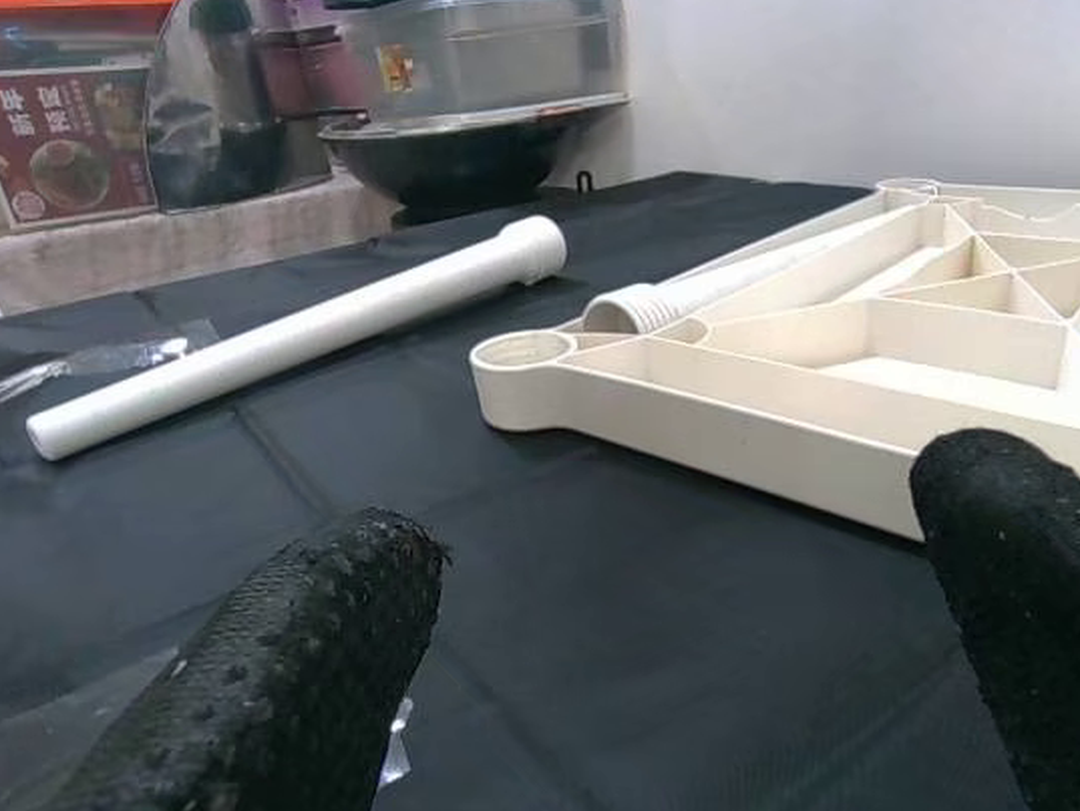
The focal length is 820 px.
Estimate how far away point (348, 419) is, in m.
0.447
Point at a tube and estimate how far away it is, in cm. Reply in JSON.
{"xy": [529, 250], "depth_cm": 62.2}
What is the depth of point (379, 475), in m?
0.388
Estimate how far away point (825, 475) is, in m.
0.323
